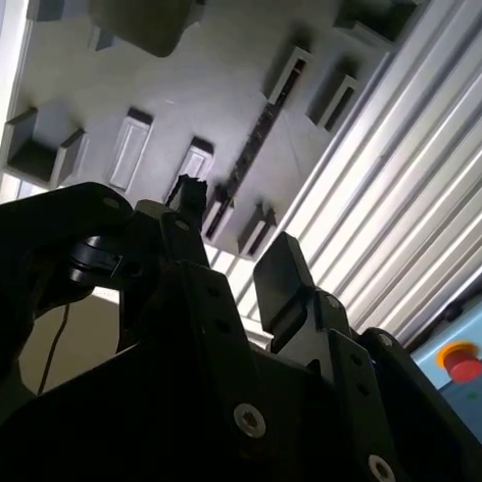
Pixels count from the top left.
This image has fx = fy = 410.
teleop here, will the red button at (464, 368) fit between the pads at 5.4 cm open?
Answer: Yes.
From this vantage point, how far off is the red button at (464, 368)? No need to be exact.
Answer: 34 cm.
